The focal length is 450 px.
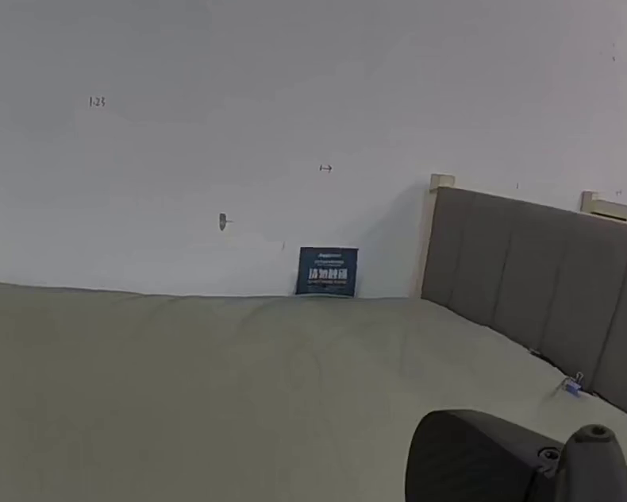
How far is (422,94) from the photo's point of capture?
128.3 cm

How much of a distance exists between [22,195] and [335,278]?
0.870 metres

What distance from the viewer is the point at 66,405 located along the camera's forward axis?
1.742 feet

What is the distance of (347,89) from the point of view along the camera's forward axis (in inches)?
46.79

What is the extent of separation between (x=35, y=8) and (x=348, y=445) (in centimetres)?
112.9

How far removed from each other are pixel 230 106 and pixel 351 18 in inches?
17.10

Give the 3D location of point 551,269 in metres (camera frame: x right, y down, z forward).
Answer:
(0.483, 0.049, 0.851)

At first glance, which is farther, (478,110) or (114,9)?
(478,110)

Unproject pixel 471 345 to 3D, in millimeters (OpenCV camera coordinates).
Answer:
(330, 194, 906)

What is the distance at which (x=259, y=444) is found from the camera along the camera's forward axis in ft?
1.823

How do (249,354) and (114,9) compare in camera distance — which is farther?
(114,9)

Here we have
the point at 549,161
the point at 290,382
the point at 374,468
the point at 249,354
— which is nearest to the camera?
the point at 374,468

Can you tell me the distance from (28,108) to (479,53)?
1.346 m

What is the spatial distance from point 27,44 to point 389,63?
98.0 cm

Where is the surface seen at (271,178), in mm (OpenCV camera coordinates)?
(-105, -187, 1163)

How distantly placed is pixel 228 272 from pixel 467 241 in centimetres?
61.7

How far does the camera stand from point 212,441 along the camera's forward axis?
542 mm

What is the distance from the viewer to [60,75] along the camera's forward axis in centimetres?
89.7

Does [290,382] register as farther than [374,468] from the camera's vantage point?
Yes

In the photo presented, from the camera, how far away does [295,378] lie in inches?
29.31

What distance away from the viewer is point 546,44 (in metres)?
1.451

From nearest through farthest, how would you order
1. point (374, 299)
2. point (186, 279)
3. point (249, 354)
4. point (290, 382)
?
1. point (290, 382)
2. point (249, 354)
3. point (186, 279)
4. point (374, 299)

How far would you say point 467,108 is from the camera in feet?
4.445
